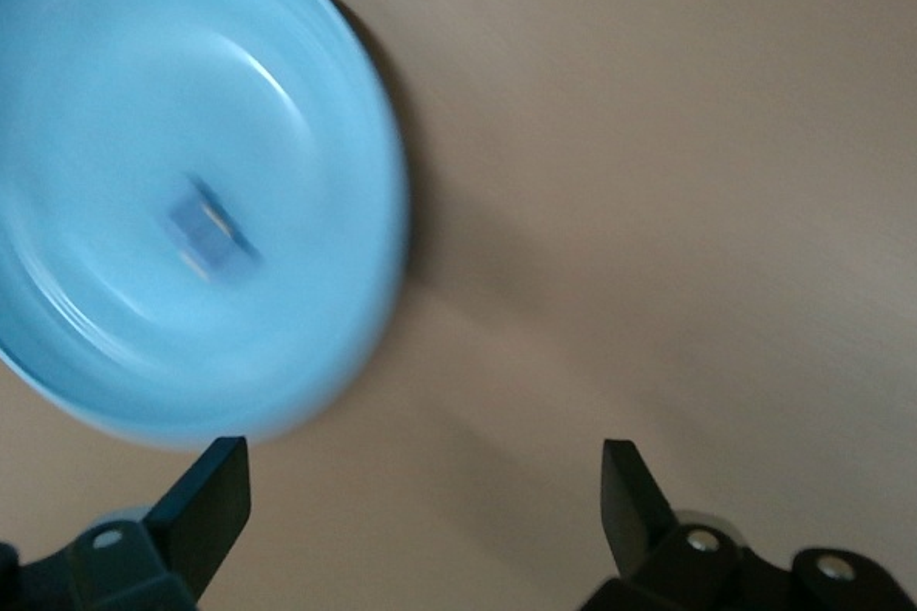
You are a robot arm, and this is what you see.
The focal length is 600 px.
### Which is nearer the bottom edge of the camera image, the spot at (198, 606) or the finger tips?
the spot at (198, 606)

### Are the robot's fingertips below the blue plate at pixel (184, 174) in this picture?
yes

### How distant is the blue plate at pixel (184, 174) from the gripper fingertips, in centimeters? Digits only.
15.3

